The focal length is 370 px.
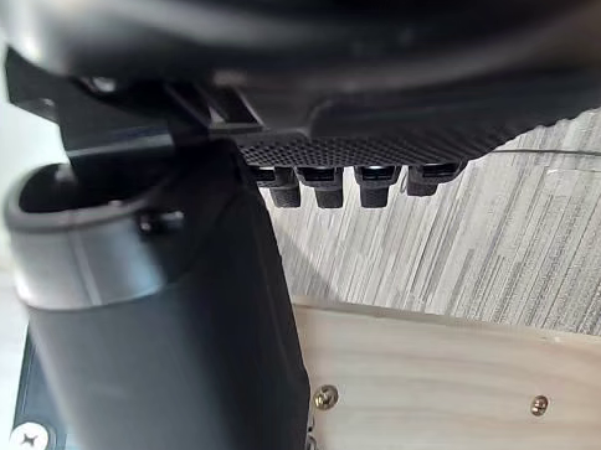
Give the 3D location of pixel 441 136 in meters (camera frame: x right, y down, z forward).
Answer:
(0.023, -0.014, 0.061)

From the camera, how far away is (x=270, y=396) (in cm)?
6.4

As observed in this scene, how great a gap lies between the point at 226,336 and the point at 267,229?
0.074 ft

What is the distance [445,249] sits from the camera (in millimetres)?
1093

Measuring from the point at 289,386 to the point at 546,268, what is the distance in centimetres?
93.9

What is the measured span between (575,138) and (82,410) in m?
1.02

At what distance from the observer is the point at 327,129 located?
0.06 metres

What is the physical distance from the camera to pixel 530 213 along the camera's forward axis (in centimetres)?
87.1

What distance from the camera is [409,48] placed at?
0.145 feet

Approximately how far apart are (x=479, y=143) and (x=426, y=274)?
3.757 feet

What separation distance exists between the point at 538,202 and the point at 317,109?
0.99 m

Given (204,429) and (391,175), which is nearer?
(204,429)

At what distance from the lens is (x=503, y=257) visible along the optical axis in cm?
91.4

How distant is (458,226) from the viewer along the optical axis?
105.9 cm

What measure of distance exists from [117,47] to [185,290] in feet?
0.10

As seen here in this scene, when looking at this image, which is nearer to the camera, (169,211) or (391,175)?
(169,211)

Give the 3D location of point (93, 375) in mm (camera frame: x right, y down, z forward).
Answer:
(-28, 20, 52)

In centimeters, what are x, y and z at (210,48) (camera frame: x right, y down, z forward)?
(-1.0, -2.0, 4.5)

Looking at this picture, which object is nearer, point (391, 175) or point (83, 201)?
point (83, 201)

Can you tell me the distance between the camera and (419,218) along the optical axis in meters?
1.19

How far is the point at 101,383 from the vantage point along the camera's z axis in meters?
0.05
